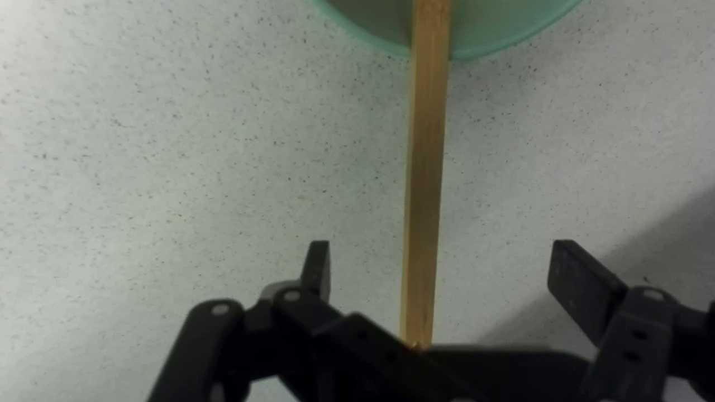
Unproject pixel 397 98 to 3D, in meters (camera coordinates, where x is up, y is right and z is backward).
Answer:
(0.071, 0.027, -0.282)

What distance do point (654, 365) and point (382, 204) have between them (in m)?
0.25

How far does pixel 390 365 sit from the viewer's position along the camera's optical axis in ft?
0.27

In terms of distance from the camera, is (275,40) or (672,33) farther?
(672,33)

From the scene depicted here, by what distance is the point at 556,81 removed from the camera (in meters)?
0.30

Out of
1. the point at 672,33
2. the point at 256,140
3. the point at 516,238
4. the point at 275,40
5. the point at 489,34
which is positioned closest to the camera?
the point at 489,34

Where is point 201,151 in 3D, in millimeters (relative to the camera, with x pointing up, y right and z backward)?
(34, -105, -273)

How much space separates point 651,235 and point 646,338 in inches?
16.21

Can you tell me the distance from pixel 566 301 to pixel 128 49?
25.2cm

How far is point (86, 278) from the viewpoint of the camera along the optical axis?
0.31m

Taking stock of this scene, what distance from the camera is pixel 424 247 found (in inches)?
7.03

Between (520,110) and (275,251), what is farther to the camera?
(275,251)

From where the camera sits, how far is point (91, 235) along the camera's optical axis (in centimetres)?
29.1

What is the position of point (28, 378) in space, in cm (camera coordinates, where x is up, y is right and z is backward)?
(-15.3, -28.6, -35.5)

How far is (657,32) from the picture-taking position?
294mm

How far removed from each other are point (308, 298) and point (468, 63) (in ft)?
0.73

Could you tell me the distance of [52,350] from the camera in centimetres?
34.3

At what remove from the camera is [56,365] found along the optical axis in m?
0.35

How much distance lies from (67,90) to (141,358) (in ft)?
0.81

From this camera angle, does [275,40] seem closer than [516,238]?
Yes

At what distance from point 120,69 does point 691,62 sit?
0.40 m

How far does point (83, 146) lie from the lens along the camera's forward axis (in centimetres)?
25.5

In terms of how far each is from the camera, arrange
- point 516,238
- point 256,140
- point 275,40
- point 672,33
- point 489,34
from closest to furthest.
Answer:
point 489,34 → point 275,40 → point 256,140 → point 672,33 → point 516,238
